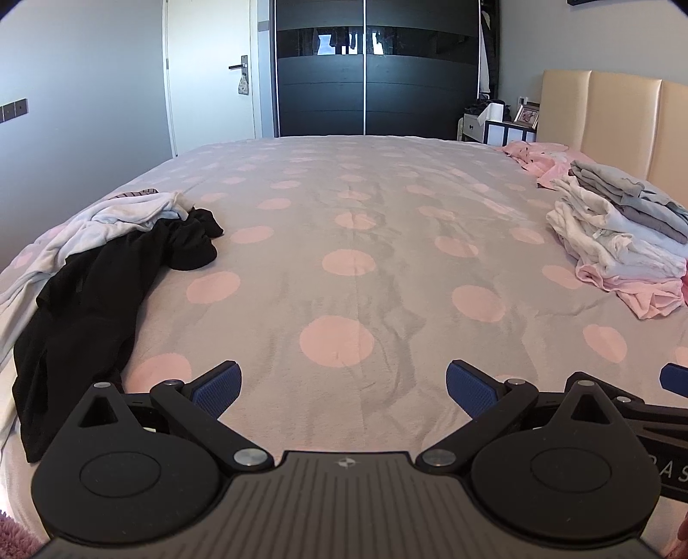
[request] What's the range from the camera to the spot at (83, 191)?
1. 2453 mm 2. 7545 mm 3. 4302 mm 4. 1399 mm
[reply] 4
[request] The spot at (322, 313) is how far from the camera?
1. 208 mm 2. 344 mm
[reply] 2
[request] How much is the distance from the spot at (448, 111) to the spot at (322, 313)?
1. 4588 mm 2. 2479 mm
[reply] 2
[request] Assess if the spot at (144, 227) is at a larger distance from the camera than the spot at (463, 130).
1. No 2. Yes
[reply] 1
[request] What's the z-distance of the spot at (200, 362) from the camera?
1. 276 mm 2. 151 mm
[reply] 1
